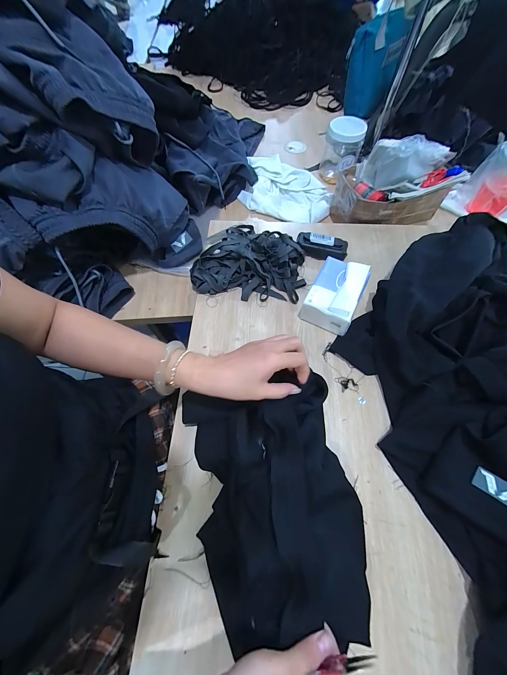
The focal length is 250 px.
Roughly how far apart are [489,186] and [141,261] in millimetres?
831

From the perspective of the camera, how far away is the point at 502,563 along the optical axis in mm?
288

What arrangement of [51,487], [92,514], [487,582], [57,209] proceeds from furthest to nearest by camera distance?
[57,209] → [487,582] → [92,514] → [51,487]

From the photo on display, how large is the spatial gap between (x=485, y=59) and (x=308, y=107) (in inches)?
23.95

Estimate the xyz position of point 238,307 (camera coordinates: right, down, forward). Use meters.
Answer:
(-0.028, -0.059, 0.492)

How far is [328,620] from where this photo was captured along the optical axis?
10.53 inches

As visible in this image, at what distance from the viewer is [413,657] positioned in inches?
11.30

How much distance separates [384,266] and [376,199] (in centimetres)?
15.4

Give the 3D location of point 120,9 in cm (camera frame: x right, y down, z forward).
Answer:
(-79.5, -196.0, 151.1)

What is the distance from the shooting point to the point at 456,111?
624mm

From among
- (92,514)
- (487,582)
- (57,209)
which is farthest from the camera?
(57,209)

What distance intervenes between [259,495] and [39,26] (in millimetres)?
723

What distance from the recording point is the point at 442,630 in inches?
11.77

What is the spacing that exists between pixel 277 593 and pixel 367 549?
0.134m

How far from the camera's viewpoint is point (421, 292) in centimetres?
38.9

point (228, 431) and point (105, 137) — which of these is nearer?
point (228, 431)

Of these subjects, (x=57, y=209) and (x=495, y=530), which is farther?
(x=57, y=209)

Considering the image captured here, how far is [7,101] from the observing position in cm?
34.4

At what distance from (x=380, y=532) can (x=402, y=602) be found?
6.9cm

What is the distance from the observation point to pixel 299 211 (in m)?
0.652

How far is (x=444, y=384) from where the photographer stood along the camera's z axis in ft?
1.185

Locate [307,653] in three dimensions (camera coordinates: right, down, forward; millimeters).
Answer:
(51, 296, 236)
